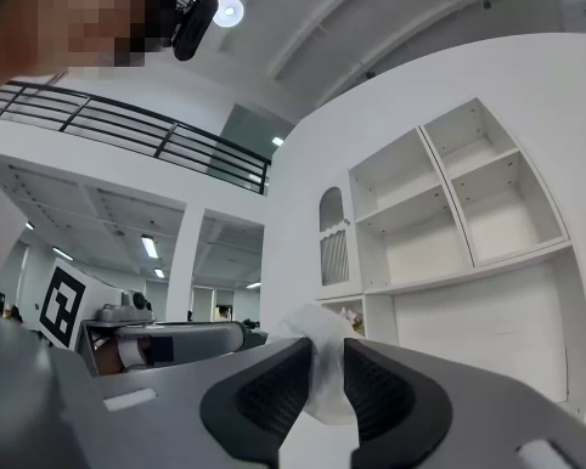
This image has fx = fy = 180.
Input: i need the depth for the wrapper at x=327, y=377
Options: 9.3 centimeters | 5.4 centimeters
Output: 9.3 centimeters
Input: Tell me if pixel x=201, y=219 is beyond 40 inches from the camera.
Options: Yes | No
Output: Yes
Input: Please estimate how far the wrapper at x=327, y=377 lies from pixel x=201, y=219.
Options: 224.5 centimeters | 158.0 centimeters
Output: 224.5 centimeters
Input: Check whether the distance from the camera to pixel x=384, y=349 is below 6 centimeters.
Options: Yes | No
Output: No
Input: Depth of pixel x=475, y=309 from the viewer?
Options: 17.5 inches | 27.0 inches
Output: 17.5 inches
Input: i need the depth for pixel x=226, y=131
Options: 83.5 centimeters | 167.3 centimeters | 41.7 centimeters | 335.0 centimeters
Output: 335.0 centimeters
